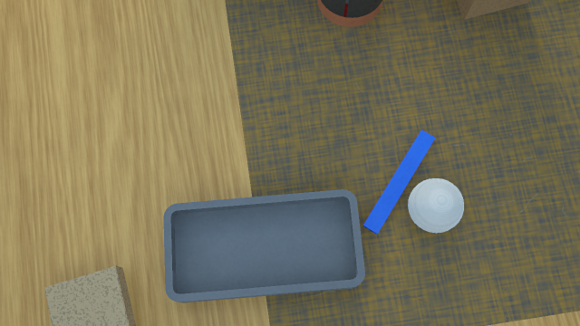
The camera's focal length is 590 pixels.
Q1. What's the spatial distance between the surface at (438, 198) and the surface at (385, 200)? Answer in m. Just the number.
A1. 0.05

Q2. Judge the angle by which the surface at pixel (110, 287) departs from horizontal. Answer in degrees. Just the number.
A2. 0

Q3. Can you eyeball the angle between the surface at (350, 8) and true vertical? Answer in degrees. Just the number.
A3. 0

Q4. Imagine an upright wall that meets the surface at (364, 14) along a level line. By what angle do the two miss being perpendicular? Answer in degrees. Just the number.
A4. 89

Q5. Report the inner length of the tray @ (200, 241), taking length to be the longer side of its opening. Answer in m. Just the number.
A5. 0.13

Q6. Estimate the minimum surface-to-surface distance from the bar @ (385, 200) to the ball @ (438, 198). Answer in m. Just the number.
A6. 0.01

